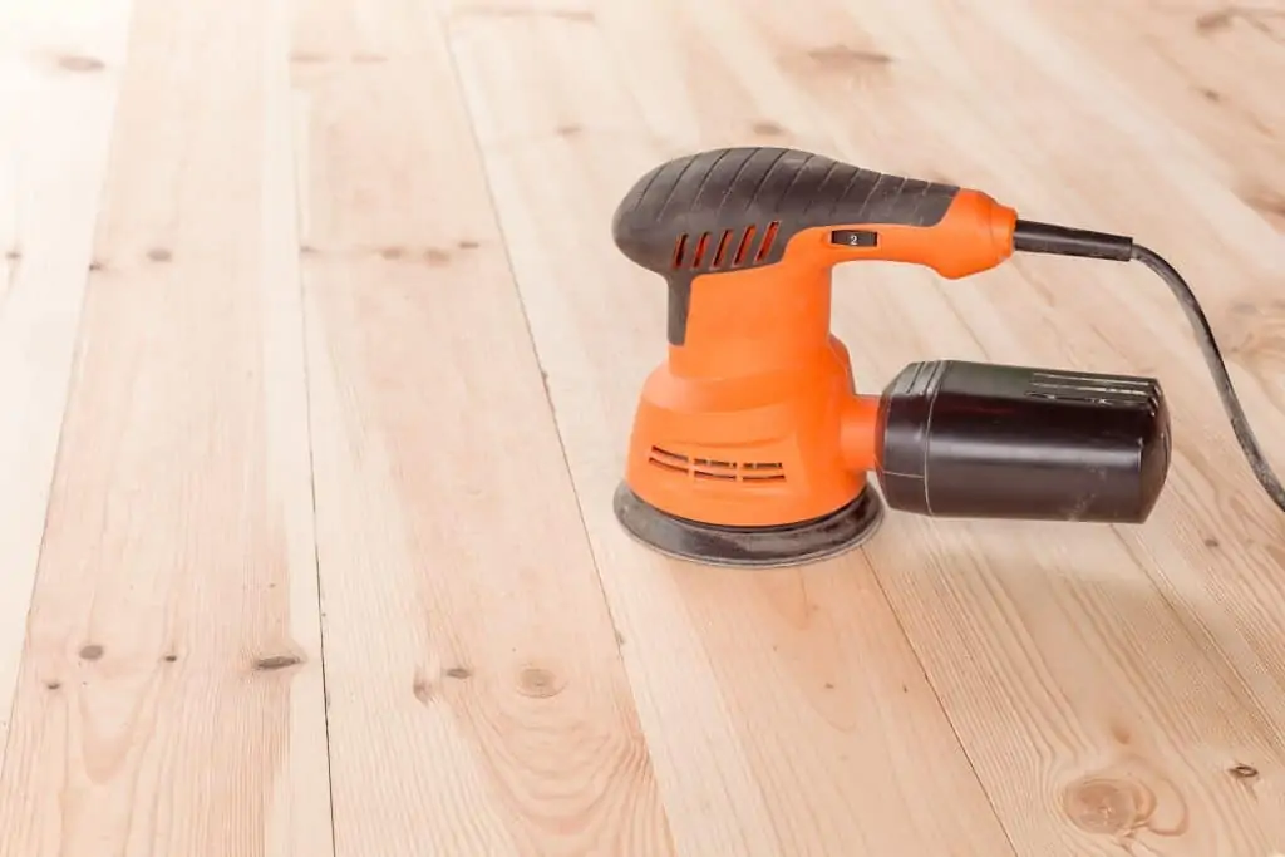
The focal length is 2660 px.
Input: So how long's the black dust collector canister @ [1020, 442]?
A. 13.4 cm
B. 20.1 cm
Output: A
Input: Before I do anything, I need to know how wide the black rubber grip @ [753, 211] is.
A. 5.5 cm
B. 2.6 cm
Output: A
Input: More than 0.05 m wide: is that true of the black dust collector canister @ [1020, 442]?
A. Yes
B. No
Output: A
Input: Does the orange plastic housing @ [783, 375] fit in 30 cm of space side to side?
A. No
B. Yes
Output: B
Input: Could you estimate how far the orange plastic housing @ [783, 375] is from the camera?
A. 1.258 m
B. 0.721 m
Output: A
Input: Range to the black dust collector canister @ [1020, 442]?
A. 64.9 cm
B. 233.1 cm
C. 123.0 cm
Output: C
